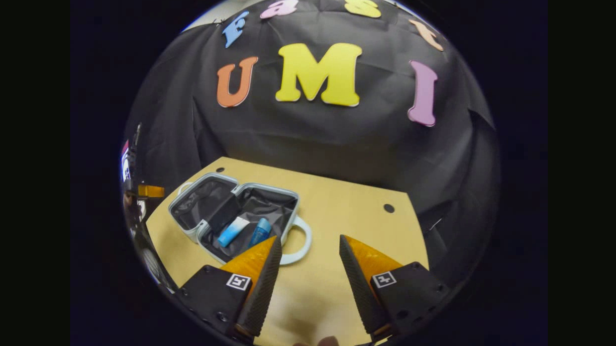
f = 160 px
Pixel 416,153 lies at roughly 51.9 cm from the camera.
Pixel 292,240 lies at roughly 39.5 cm from the camera.
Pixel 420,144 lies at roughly 49.9 cm from the camera.
